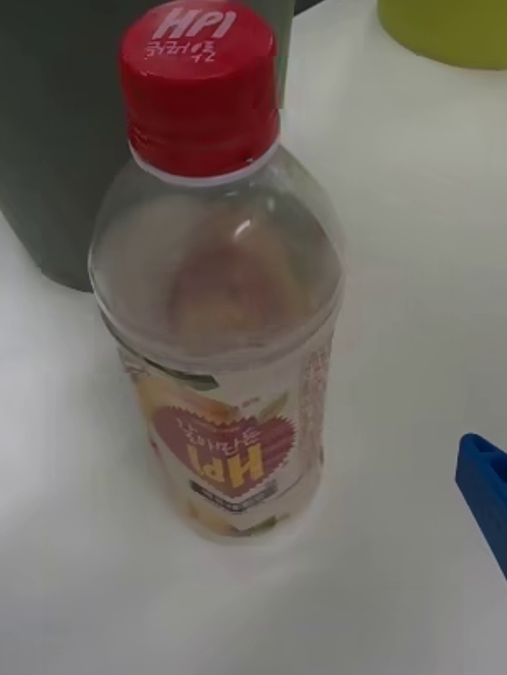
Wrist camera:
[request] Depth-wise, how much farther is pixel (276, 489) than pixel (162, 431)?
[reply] 0.033 metres farther.
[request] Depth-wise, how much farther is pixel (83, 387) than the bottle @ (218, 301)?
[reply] 0.172 metres farther.
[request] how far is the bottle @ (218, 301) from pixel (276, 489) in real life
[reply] They're about 0.112 metres apart.
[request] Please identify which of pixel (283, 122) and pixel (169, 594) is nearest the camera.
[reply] Closer: pixel (169, 594)
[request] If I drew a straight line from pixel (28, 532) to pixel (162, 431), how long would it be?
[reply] Close to 0.114 metres.
